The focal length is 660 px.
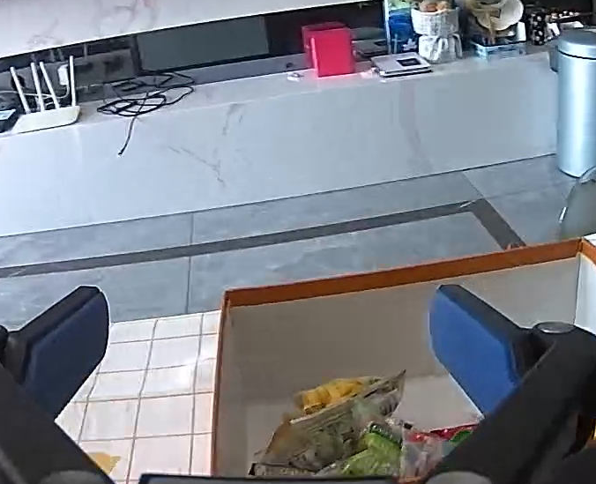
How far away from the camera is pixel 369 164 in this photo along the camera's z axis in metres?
1.862

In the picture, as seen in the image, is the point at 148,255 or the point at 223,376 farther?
the point at 148,255

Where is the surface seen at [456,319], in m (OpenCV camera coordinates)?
(0.031, 0.016, 0.127)

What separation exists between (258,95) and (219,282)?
56.9 centimetres

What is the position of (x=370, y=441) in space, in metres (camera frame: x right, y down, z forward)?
(0.045, 0.124, 0.394)

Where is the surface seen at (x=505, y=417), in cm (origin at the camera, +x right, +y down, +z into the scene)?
(2.6, 2.3, 8.0)

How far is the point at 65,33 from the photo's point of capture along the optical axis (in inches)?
71.89

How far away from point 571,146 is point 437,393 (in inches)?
56.48

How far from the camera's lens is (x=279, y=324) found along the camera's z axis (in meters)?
0.515

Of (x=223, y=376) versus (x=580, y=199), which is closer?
(x=223, y=376)

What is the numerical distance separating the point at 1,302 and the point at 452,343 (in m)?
1.600

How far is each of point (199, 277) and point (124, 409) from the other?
100.8 cm

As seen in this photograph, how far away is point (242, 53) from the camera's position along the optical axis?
197.7cm

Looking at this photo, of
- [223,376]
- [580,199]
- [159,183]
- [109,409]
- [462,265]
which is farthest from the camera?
[159,183]

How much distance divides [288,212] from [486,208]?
1.747 ft

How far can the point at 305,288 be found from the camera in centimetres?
50.1

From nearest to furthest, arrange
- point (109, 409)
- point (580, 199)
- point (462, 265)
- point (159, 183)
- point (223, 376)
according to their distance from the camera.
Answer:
point (223, 376), point (462, 265), point (109, 409), point (580, 199), point (159, 183)

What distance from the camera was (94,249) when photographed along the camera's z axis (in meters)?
1.715

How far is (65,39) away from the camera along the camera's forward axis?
1.837 metres

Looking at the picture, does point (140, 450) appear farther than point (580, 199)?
No

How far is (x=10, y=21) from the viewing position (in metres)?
1.785

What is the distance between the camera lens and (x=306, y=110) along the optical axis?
69.82 inches

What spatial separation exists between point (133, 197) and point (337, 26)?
2.610ft
